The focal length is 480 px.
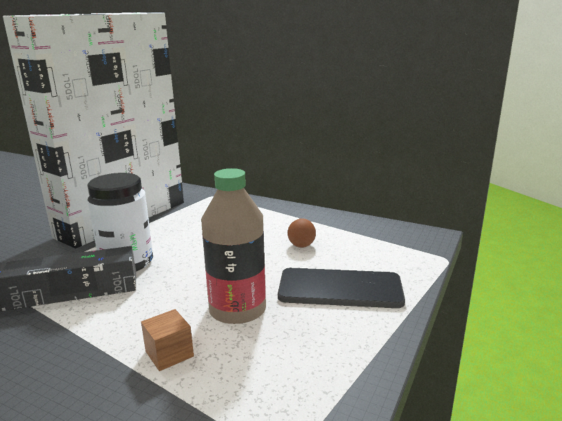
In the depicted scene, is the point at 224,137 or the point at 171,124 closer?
the point at 171,124

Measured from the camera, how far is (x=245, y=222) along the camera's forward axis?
1.530 ft

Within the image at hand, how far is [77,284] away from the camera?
0.54 metres

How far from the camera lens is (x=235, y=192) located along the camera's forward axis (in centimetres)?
46.8

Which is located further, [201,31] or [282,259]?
[201,31]

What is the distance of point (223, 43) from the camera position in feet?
3.63

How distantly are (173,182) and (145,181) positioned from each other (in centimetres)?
5.9

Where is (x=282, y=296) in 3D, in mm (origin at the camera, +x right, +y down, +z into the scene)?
(2, 96, 536)

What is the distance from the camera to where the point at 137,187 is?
0.58 metres

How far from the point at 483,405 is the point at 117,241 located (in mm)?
1366

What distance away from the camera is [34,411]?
398 mm

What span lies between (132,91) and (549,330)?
1.80 m

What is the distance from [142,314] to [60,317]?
0.09 m

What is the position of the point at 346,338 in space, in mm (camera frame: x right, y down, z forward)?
(65, 128, 479)

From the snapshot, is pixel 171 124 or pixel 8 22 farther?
pixel 171 124

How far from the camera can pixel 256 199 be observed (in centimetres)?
82.9

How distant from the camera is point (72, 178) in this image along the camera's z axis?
64.0cm
